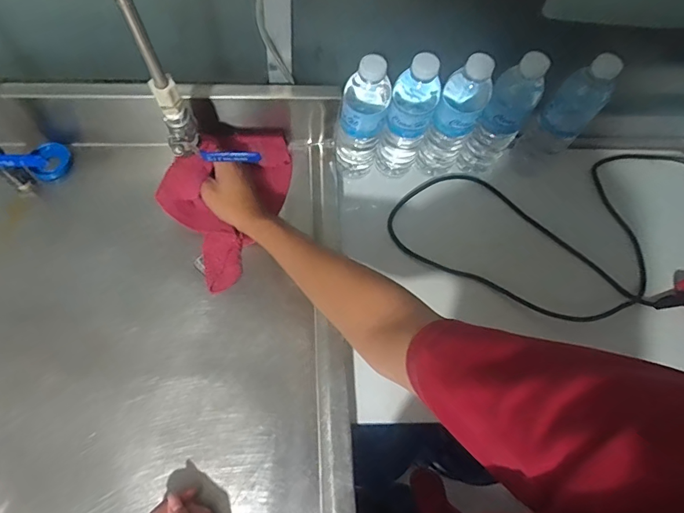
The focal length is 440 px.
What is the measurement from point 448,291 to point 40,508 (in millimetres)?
560

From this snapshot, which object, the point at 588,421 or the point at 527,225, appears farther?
the point at 527,225

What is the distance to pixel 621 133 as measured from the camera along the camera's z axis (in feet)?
2.454

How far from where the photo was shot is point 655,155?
0.745 metres

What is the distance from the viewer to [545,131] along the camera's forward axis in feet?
2.115

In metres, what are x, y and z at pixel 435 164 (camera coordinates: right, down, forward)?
(0.141, -0.140, 0.684)

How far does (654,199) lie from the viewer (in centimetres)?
73.5

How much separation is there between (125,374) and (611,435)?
49.4 centimetres

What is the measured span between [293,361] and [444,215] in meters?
0.334

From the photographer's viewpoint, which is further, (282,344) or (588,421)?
(282,344)

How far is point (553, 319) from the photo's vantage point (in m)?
0.614

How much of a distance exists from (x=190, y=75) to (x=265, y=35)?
16.7 cm

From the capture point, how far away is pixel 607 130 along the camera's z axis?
2.455ft

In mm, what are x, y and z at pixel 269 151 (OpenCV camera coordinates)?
(-105, -150, 621)

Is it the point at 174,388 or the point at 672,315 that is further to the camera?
the point at 672,315

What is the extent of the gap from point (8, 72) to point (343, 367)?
62.7cm

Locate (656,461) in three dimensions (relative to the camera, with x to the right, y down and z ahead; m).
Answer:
(0.134, 0.088, 0.200)

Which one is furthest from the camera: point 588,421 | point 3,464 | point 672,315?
point 672,315

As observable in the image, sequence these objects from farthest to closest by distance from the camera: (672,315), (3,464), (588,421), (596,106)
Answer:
(672,315) → (596,106) → (3,464) → (588,421)

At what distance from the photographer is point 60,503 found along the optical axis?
47.1 centimetres

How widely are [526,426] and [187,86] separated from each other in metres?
0.526

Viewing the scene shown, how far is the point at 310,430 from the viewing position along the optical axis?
51.8cm

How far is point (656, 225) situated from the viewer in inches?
29.30
